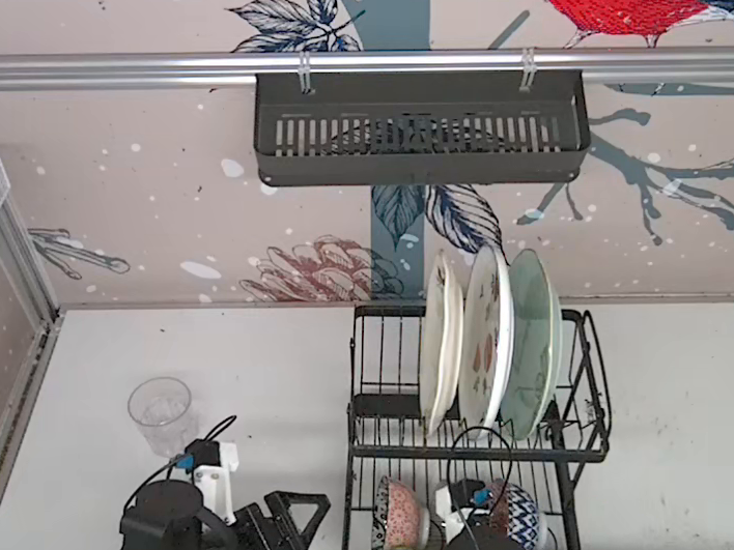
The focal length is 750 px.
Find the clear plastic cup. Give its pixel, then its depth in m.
(165, 408), 1.067 m
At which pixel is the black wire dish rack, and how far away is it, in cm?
(487, 418), 71.7 cm
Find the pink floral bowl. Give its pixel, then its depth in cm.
(404, 508), 86.7 cm
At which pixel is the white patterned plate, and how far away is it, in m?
(490, 380), 0.690 m
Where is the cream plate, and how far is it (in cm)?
(441, 343), 69.4 cm
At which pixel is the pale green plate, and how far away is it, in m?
(537, 374), 0.706 m
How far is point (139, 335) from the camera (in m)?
1.209
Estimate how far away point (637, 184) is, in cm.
112.2
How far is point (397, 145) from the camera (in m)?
1.074
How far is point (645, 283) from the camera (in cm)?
124.8
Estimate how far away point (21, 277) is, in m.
1.198
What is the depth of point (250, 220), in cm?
116.2
